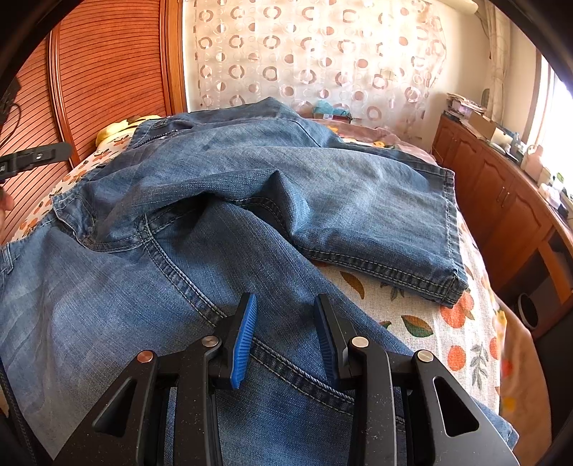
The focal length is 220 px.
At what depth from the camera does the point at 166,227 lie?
172 millimetres

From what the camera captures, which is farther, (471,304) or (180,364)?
(471,304)

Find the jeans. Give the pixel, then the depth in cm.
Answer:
[250,179], 17.8 cm

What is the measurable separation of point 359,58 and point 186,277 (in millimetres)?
2048

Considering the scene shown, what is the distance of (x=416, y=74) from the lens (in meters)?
1.22

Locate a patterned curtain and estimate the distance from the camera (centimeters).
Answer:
(322, 53), 134.4 centimeters

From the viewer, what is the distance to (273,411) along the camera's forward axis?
9.4cm

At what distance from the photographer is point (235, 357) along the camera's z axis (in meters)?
0.07

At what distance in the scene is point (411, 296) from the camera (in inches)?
6.62

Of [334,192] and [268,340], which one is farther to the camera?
[334,192]

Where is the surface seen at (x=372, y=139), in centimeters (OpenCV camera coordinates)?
(47.6, -56.8, 106.0)

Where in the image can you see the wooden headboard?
[107,71]

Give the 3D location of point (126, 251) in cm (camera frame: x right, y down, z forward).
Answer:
(-13.1, 0.5, 15.6)

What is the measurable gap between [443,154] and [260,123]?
1899mm

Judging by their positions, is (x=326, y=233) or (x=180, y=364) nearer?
(x=180, y=364)

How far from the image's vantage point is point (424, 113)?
1.45 metres

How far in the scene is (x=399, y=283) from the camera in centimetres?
16.3

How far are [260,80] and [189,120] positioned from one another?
179.2cm

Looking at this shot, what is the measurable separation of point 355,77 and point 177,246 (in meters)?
2.01

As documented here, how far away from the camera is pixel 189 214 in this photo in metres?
0.18
